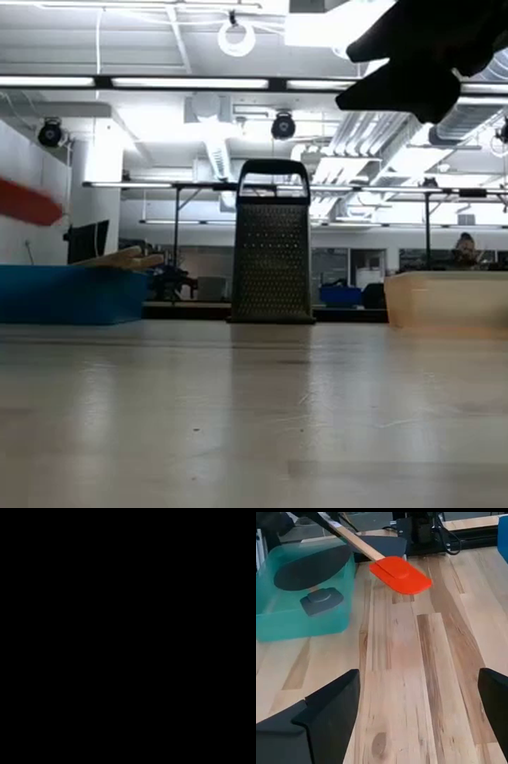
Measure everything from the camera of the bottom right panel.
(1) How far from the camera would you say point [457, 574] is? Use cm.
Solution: approximately 47.8cm
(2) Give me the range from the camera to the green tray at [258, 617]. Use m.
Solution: approximately 0.379m
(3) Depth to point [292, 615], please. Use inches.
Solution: approximately 14.7in
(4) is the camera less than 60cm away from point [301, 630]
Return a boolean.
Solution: true
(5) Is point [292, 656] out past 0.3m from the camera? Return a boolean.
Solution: true
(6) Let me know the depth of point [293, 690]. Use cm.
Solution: approximately 34.5cm
